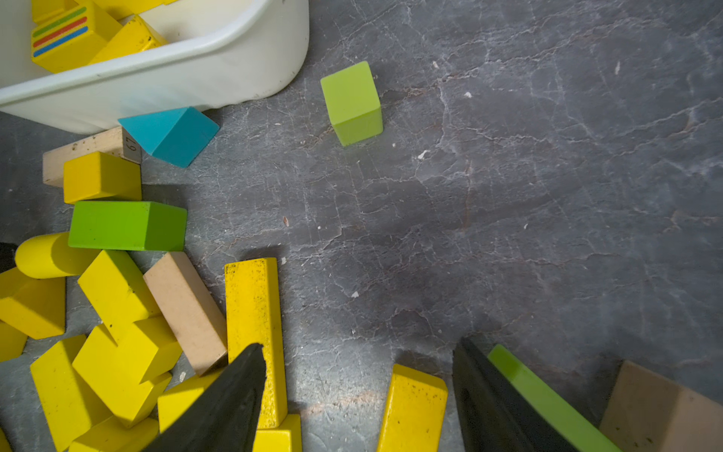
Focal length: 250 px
Prompt: Is the yellow bar less than 100 mm from where the fingers end?
Response: yes

